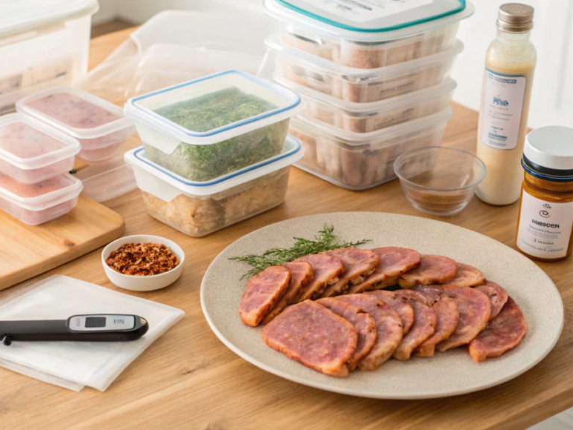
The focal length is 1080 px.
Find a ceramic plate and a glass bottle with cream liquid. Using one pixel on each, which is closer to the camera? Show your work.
Ceramic plate: at (412, 370), depth ≈ 81.0 cm
Glass bottle with cream liquid: at (506, 104), depth ≈ 97.0 cm
Comparison: 81.0 < 97.0
Closer: ceramic plate
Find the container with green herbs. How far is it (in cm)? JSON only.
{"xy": [214, 123], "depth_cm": 94.8}
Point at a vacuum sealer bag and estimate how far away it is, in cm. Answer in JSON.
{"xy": [54, 353], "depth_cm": 83.8}
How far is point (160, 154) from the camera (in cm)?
97.2
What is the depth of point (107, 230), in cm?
98.0
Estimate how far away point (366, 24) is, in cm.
99.3
